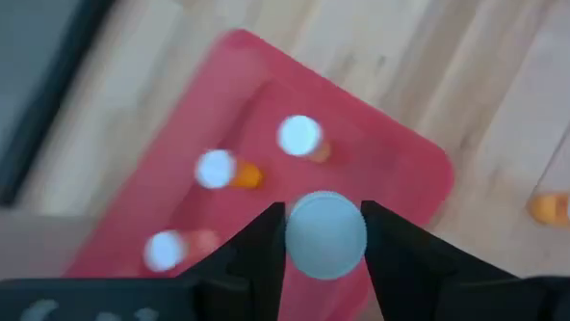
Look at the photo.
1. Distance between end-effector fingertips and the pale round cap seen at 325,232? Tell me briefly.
Roughly 16 millimetres.
